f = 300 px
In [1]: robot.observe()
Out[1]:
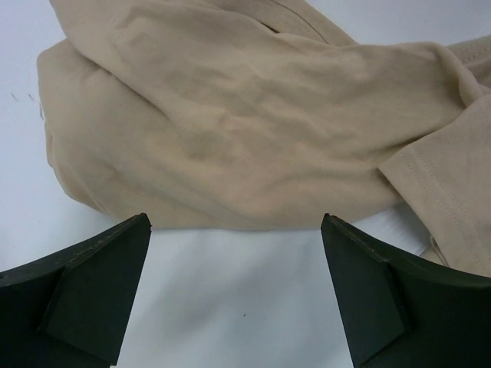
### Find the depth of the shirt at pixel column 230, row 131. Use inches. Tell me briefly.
7.9 inches, roughly.

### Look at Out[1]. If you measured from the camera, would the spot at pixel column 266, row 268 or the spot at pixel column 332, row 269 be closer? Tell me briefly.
Looks like the spot at pixel column 332, row 269.

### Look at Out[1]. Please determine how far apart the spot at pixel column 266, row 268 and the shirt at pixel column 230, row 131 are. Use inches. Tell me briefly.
Approximately 4.1 inches.

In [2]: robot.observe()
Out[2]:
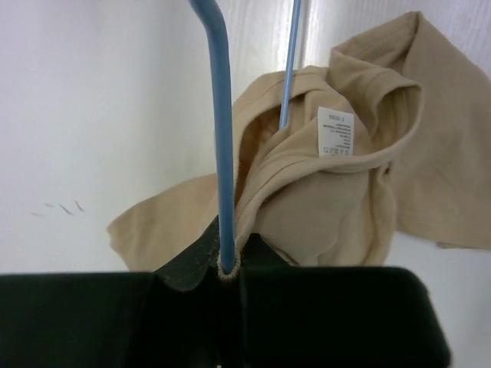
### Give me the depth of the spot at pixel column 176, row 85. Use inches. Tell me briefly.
10.8 inches from the camera.

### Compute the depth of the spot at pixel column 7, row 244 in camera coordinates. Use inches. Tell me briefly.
I'd estimate 13.7 inches.

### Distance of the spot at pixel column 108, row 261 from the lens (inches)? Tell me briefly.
12.9 inches or so.

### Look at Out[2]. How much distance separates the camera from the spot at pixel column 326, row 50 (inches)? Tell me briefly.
Around 9.7 inches.

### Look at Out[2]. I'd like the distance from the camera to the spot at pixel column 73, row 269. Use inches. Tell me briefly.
The spot at pixel column 73, row 269 sits about 13.4 inches away.

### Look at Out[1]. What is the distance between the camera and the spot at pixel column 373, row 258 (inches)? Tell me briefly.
3.5 inches, roughly.

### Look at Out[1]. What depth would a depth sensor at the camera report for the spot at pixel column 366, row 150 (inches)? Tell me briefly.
7.4 inches from the camera.

